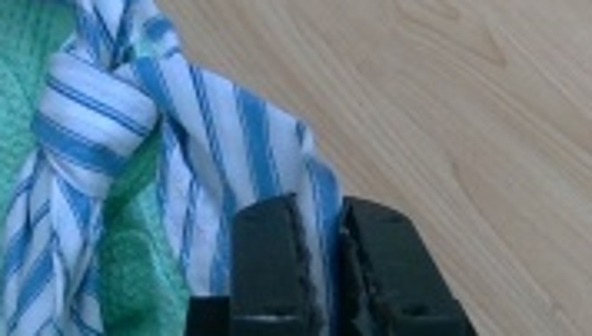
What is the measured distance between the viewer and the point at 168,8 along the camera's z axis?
10.32 inches

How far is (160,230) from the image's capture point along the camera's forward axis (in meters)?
0.101

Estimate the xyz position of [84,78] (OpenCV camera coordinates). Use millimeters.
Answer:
(-29, -12, 100)

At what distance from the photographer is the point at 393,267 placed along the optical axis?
8.5 cm

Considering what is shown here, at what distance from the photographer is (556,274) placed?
0.236 metres

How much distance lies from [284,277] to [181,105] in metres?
0.031

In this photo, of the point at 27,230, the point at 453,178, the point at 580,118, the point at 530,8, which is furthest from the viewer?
the point at 530,8

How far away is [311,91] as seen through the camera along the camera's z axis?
0.836 feet

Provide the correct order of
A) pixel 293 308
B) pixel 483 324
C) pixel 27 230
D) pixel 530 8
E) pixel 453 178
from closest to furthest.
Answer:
pixel 293 308, pixel 27 230, pixel 483 324, pixel 453 178, pixel 530 8

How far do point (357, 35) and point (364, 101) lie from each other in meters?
0.029

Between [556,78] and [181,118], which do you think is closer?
[181,118]

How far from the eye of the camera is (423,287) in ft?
0.268

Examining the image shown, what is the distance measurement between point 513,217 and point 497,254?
16 mm

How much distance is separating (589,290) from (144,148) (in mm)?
180

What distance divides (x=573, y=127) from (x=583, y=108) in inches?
0.42

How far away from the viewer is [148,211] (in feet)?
0.336

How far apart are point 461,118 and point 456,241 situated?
0.159 feet

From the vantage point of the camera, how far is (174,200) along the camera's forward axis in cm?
10.0

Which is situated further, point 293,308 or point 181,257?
point 181,257

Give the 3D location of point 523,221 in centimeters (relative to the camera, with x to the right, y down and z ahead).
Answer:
(7.5, 1.8, 24.4)

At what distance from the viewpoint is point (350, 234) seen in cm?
9.7

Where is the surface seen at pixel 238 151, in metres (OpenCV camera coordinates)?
(-0.008, -0.002, 0.096)

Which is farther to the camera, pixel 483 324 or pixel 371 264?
pixel 483 324
